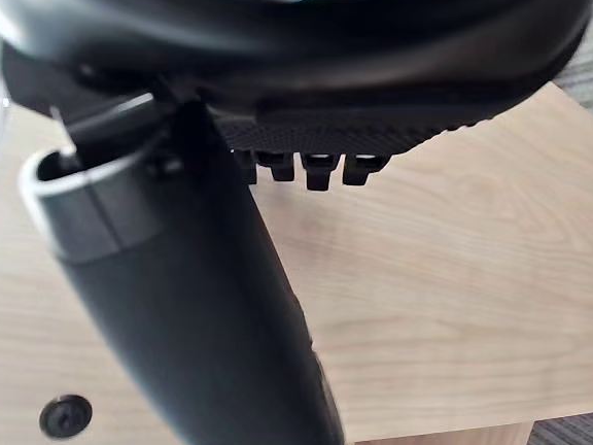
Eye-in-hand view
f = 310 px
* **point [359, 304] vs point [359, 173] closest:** point [359, 173]
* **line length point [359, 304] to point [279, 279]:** 208 mm
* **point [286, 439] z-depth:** 67 mm
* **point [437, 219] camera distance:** 292 mm
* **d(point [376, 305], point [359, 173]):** 148 mm
